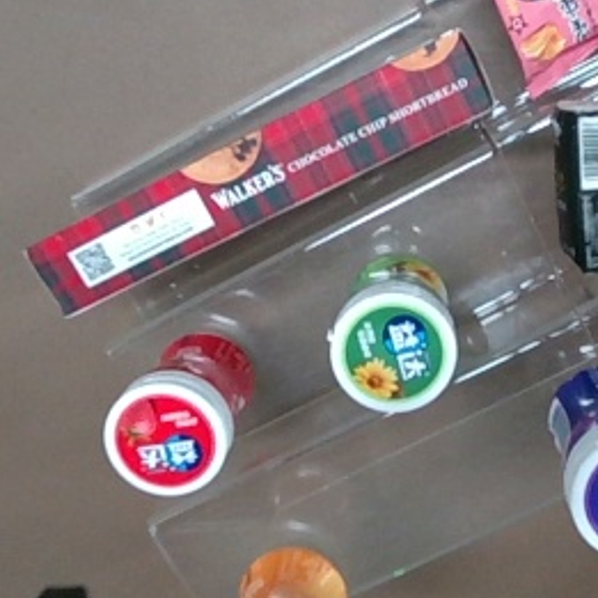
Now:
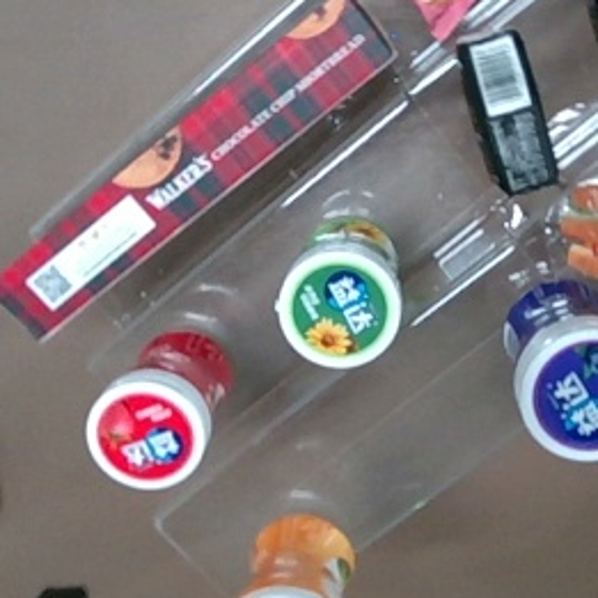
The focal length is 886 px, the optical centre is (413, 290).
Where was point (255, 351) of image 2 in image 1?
[281, 369]
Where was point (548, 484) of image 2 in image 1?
[535, 555]
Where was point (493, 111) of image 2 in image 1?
[587, 185]
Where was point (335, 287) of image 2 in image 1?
[395, 330]
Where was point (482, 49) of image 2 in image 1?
[590, 121]
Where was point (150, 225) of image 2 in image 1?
[208, 223]
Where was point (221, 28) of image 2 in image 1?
[310, 36]
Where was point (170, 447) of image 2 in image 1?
[188, 457]
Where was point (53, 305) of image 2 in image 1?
[90, 283]
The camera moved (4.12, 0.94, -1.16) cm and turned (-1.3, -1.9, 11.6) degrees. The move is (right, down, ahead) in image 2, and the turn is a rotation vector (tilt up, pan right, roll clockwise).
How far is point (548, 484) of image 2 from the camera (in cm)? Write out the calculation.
In image 1: (535, 555)
Lens distortion: small
With the camera's turn undone = (535, 555) rotated by (1.3, 1.9, -11.6) degrees = (613, 502)
Disparity in x = 613 - 548 = 65 px
Pixels from centre = 613 - 413 = 200 px
Depth = (focal length * move right - pixels from centre * move ahead) / disparity = (886 * 4.12 - 200 * (-1.16)) / 65 = (3650.32 - (-232)) / 65 = 3882.32 / 65 = 59.7 cm
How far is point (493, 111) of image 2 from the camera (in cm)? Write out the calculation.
In image 1: (587, 185)
Lens distortion: small
With the camera's turn undone = (587, 185) rotated by (1.3, 1.9, -11.6) degrees = (591, 128)
Disparity in x = 591 - 493 = 98 px
Pixels from centre = 591 - 413 = 178 px
Depth = (focal length * move right - pixels from centre * move ahead) / disparity = (886 * 4.12 - 178 * (-1.16)) / 98 = (3650.32 - (-206.48)) / 98 = 3856.8 / 98 = 39.4 cm
